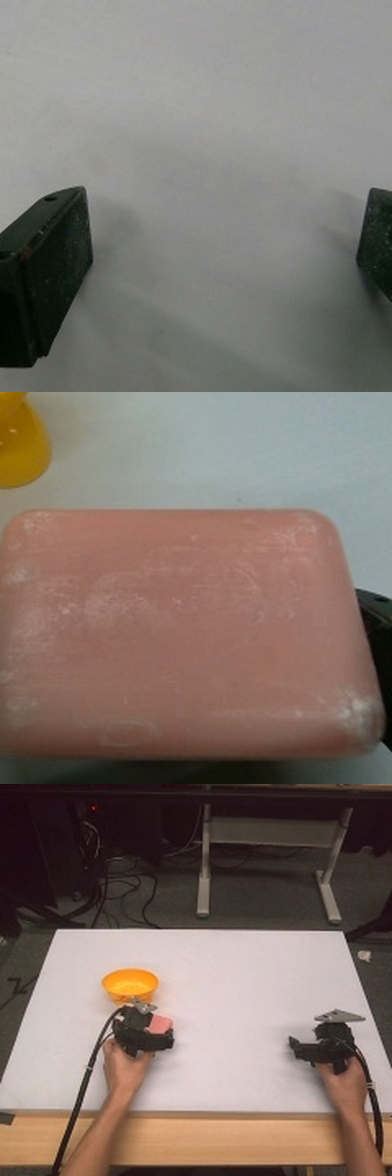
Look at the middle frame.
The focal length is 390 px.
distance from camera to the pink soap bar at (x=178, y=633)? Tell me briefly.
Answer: Seen from the camera, the pink soap bar at (x=178, y=633) lies at a depth of 2.8in.
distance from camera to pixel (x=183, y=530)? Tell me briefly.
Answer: Seen from the camera, pixel (x=183, y=530) lies at a depth of 3.1in.
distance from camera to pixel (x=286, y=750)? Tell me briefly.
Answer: Seen from the camera, pixel (x=286, y=750) lies at a depth of 2.7in.
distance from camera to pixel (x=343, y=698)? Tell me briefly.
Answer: Seen from the camera, pixel (x=343, y=698) lies at a depth of 2.8in.
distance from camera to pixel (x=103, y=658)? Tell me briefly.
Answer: Seen from the camera, pixel (x=103, y=658) lies at a depth of 2.6in.
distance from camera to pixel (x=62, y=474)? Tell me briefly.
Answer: Seen from the camera, pixel (x=62, y=474) lies at a depth of 4.9in.
